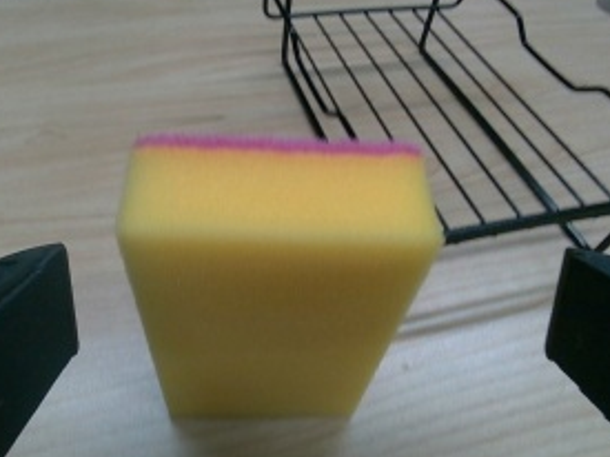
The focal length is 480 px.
Need depth of the point at column 222, row 431 from the camera. No need to be exact. Spell it out. Answer: eighteen centimetres
For the point at column 433, row 69 and the point at column 89, row 280, whose distance to the camera is larger? Answer: the point at column 433, row 69
How far away from the viewer does the point at column 209, row 234 sit? No need to be exact. Spell it out. Answer: nine centimetres
please estimate depth for the point at column 54, row 351
No need to be exact. Spell it out. Answer: eight centimetres
Compute the depth of the point at column 18, row 72 in camera coordinates. No need to be exact. Spell it out. Answer: twenty-nine centimetres
